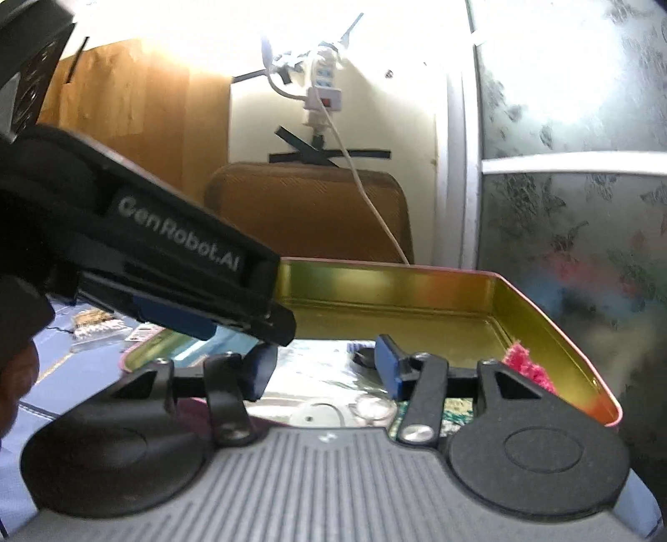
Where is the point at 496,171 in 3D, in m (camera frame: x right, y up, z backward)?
(0.297, 0.165, -0.461)

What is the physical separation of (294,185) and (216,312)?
0.466m

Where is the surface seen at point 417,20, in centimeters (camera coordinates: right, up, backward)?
(20.7, 55.2, -50.9)

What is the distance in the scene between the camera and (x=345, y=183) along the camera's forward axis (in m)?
0.518

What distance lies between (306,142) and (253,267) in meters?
0.515

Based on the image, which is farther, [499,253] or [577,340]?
[499,253]

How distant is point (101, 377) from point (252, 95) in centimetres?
51.0

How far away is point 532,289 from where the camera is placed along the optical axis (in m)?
0.390

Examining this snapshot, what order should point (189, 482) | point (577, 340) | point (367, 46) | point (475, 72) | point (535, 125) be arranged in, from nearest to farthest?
point (189, 482) < point (577, 340) < point (535, 125) < point (475, 72) < point (367, 46)

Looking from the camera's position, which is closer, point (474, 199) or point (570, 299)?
point (570, 299)

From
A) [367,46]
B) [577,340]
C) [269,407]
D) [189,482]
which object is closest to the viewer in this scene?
[189,482]

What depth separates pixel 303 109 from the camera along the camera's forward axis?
518 mm

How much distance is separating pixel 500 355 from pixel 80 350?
0.466m

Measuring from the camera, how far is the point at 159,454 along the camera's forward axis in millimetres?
45

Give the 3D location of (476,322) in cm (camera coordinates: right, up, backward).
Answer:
(19.4, -7.1, -36.1)

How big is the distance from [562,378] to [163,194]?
0.264 meters

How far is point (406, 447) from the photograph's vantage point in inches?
2.08

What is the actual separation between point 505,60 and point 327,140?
14.38 inches

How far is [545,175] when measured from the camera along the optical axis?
350 millimetres

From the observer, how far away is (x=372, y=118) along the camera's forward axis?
0.547 metres

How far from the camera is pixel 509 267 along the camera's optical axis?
447 millimetres

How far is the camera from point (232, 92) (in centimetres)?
49.4

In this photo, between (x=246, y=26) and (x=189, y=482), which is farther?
(x=246, y=26)
